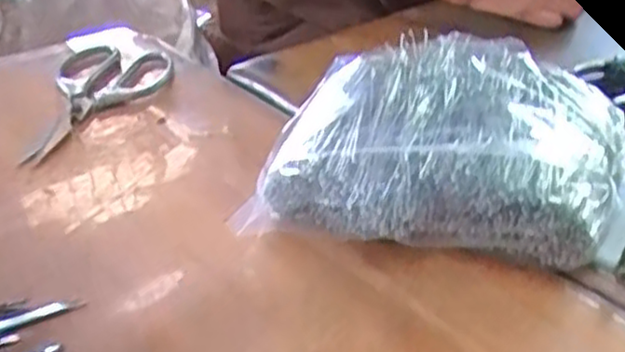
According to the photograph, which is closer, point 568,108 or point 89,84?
point 568,108

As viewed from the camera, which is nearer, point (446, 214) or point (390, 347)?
point (390, 347)

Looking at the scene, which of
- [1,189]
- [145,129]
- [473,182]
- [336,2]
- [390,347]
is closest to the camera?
[390,347]

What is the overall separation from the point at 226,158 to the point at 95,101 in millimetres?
120

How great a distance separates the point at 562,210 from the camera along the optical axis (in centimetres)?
42.9

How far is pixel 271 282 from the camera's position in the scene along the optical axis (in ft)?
1.407

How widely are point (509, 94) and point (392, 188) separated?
0.483 ft

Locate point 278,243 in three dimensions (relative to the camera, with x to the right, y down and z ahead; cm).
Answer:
(-2.2, 4.3, 46.3)

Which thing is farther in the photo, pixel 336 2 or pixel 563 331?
pixel 336 2

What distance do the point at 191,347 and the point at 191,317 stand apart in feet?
0.069

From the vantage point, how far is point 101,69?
25.29 inches

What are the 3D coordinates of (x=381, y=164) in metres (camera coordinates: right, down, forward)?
(0.045, -0.008, 0.464)

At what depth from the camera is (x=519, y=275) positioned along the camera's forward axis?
466 millimetres

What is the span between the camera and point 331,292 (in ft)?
1.400

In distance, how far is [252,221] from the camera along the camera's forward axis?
460 mm

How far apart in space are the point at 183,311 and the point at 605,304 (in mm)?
261

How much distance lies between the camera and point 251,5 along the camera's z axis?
0.851m

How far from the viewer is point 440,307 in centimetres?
42.8

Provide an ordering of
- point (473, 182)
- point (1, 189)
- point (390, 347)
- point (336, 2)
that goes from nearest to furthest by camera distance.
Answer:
point (390, 347)
point (473, 182)
point (1, 189)
point (336, 2)

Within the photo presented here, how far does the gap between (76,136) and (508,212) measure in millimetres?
328

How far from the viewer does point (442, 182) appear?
0.448 m

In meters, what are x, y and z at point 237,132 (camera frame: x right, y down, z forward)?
(-0.063, -0.036, 0.596)

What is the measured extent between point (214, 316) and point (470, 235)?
168 millimetres
